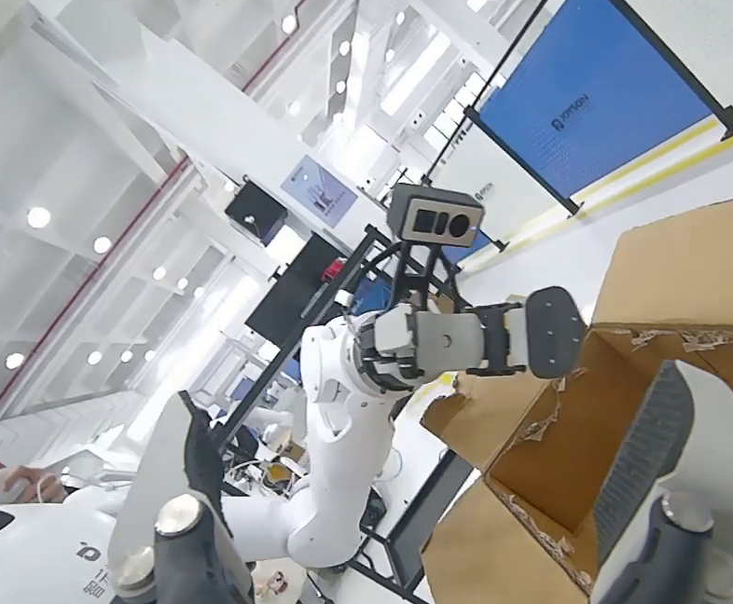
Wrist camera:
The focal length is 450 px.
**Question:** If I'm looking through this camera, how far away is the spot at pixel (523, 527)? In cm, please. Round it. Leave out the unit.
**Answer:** 39

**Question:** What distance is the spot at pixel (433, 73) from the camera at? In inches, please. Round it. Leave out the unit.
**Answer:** 260

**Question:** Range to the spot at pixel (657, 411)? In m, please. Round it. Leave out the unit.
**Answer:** 0.08

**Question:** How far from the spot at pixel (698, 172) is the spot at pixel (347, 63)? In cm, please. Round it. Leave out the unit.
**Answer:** 569

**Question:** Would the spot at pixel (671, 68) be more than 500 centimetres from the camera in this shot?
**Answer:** no

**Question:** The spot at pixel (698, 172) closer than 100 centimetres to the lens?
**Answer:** no

